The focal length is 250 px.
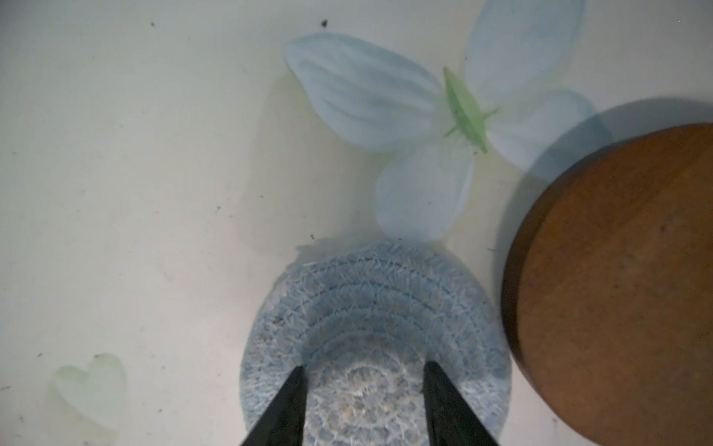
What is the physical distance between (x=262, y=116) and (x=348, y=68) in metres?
0.037

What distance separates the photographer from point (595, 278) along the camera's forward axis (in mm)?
88

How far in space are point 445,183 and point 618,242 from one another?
0.061m

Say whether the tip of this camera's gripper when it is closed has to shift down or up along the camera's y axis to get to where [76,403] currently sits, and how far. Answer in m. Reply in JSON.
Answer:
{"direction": "down", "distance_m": 0.019}

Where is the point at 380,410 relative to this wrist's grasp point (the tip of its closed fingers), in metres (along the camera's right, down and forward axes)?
(0.007, 0.010, -0.003)

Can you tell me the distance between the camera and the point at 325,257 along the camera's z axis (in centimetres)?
10.0

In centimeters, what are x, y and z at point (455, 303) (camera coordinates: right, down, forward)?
(3.5, 2.5, 9.4)

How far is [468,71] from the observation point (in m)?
0.092

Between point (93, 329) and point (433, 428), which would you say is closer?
point (433, 428)

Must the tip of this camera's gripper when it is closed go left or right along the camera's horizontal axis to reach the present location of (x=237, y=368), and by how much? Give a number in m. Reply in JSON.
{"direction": "left", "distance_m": 0.051}

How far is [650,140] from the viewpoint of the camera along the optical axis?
0.273 ft

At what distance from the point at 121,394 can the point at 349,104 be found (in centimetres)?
15.0

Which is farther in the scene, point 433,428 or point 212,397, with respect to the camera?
point 212,397

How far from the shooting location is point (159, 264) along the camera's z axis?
10.3cm

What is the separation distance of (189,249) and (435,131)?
10.7cm

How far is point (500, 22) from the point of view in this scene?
0.090 meters

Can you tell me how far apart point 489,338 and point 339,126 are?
9.4cm

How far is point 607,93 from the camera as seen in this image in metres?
0.091

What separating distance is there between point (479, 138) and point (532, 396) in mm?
100

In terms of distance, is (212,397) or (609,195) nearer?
(609,195)

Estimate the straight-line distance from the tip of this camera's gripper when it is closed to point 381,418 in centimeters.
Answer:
1.5

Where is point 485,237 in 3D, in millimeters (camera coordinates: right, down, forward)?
(48, 2, 97)

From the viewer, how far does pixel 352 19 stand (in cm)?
9.1

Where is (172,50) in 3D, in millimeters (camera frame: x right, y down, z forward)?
(-71, -64, 95)

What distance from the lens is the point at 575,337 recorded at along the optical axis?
0.295ft
